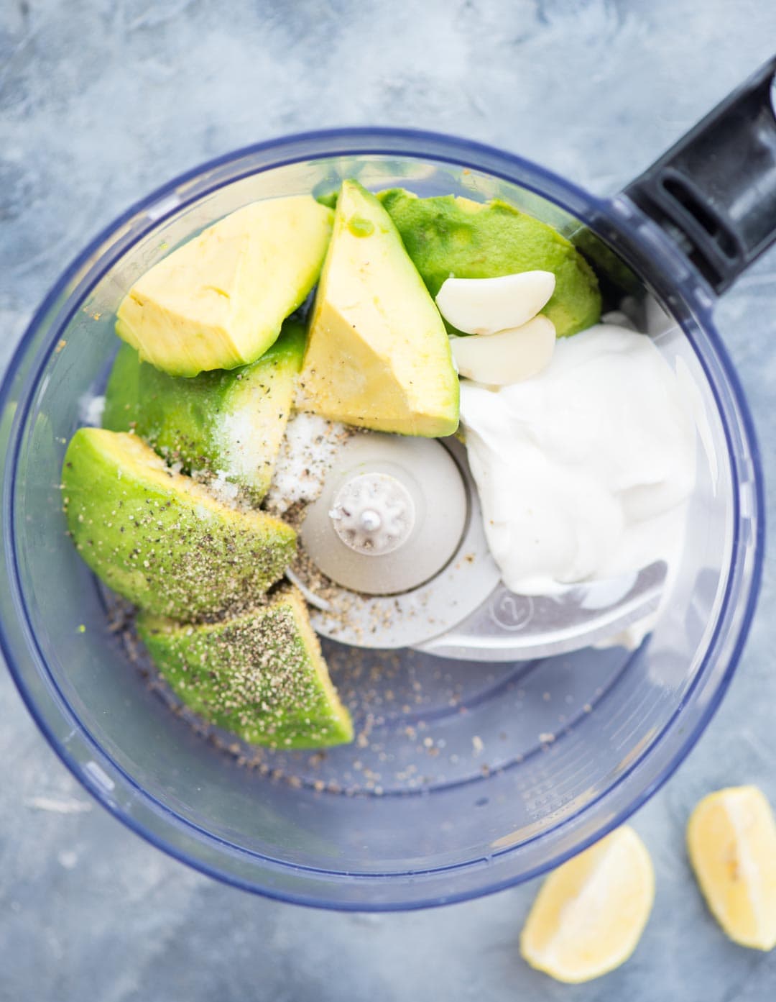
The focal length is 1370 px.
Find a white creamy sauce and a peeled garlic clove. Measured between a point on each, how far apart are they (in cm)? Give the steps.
White creamy sauce: at (583, 462), depth ≈ 37.0 cm
Peeled garlic clove: at (493, 301), depth ≈ 35.4 cm
Offset in the image plane ≈ 4.8 cm
Depth offset = 37.0 − 35.4 = 1.6 cm
Total distance = √(offset in the image plane² + depth offset²) = √(4.8² + 1.6²) = 5.1 cm
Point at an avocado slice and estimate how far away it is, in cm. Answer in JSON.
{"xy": [376, 331], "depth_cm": 34.2}
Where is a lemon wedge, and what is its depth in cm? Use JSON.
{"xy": [592, 911], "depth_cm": 43.0}
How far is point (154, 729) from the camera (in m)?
0.41
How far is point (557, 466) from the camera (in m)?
0.37
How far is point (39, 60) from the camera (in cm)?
41.6
